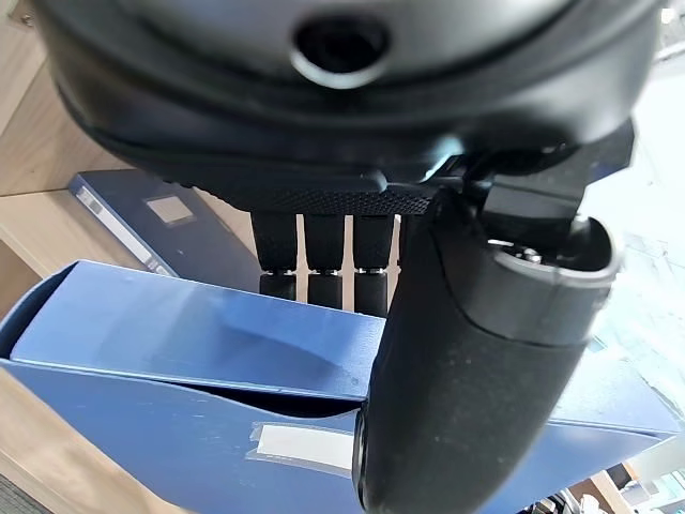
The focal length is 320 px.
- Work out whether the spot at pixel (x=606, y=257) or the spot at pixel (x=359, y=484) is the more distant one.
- the spot at pixel (x=359, y=484)
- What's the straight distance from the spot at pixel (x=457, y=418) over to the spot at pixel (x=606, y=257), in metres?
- 0.043 m
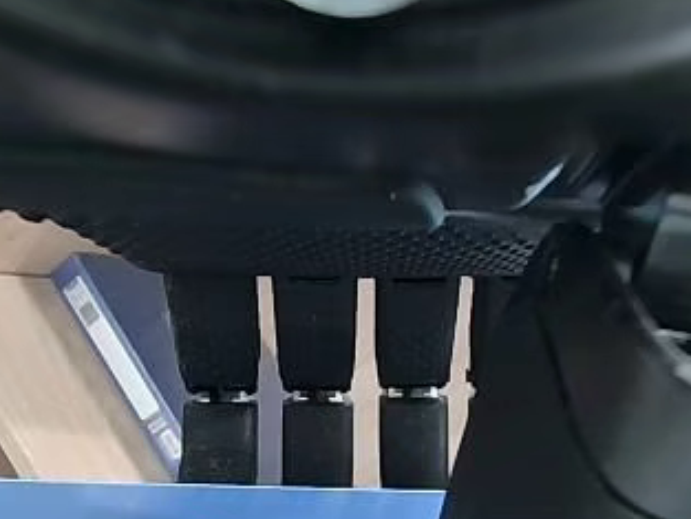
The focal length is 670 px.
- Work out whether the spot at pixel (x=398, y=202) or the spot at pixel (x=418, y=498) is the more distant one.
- the spot at pixel (x=418, y=498)
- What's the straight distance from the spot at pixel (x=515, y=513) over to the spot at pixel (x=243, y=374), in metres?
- 0.090 m
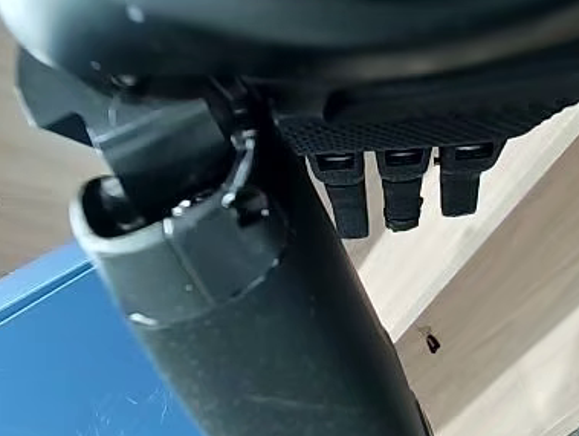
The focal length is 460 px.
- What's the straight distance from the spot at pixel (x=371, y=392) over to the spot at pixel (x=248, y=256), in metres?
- 0.035 m
